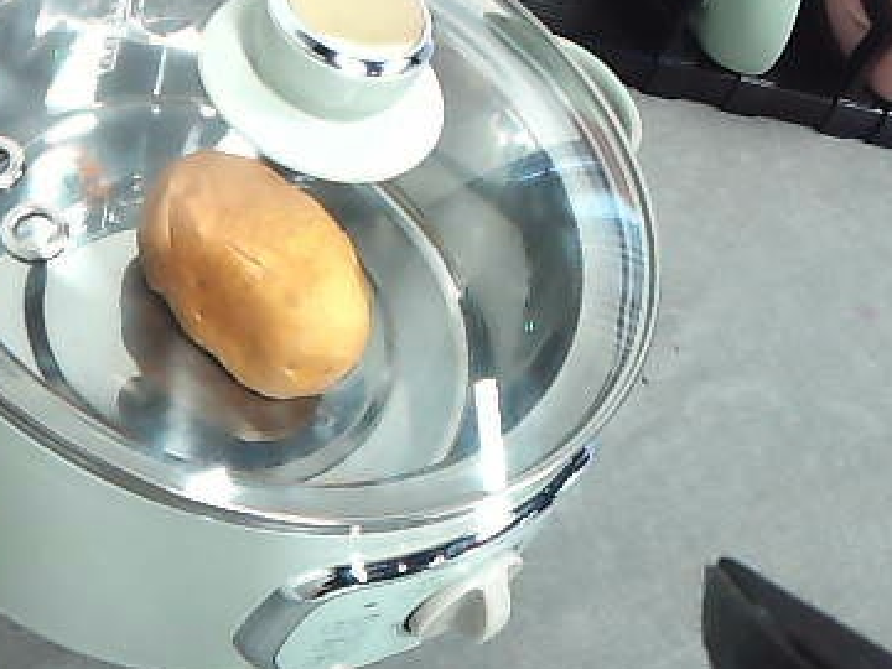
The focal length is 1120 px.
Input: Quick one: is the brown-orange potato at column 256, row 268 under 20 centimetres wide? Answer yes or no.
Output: Yes.
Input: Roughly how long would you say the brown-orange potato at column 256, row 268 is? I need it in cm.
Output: 9
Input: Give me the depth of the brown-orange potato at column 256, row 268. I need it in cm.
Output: 36
